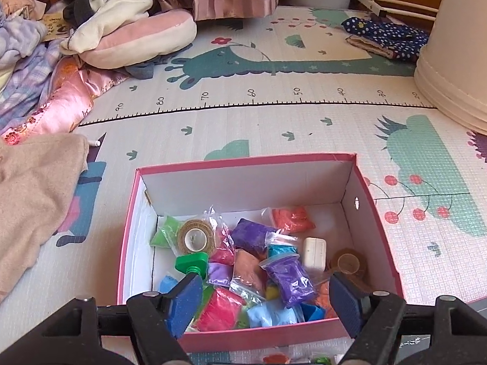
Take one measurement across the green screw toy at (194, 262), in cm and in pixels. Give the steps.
Physical span ≈ 4.0 cm
Opposite edges: (176, 257), (208, 267)
Apparent span = √((208 - 176)² + (267 - 257)²) = 34 px
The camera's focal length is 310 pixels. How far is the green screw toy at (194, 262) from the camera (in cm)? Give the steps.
Distance from the camera = focal length × physical span / apparent span = 310 × 4.0 / 34 = 36.5 cm
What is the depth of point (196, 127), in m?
0.568
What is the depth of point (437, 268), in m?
0.396
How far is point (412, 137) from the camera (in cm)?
56.2
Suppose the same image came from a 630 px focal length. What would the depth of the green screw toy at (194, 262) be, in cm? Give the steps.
Distance from the camera = focal length × physical span / apparent span = 630 × 4.0 / 34 = 74.1 cm
